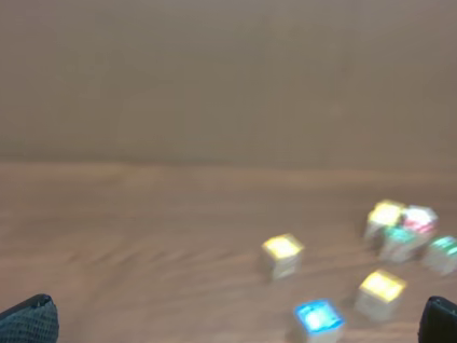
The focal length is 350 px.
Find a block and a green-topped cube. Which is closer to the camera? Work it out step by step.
Block: pixel (320, 323), depth ≈ 29.3 cm
Green-topped cube: pixel (446, 250), depth ≈ 40.7 cm
Depths: 29.3 < 40.7
Closer: block
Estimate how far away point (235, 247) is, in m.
0.43
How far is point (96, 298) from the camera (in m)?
0.33
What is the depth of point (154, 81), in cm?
56.7
